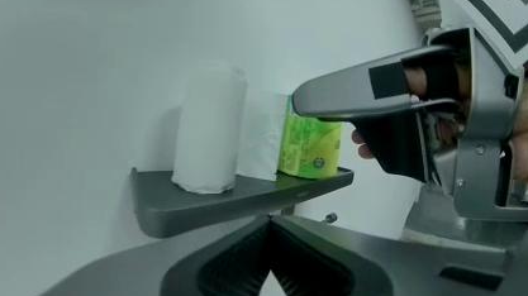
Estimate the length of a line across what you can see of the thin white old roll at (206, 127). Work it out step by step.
Real size ≈ 5.0 cm
Opposite edges: (180, 124), (240, 131)
Size in the image = sqrt((240 - 180)^2 + (131 - 124)^2) = 60 px
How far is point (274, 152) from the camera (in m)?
0.215
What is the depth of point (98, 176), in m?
0.139
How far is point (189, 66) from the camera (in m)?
0.194
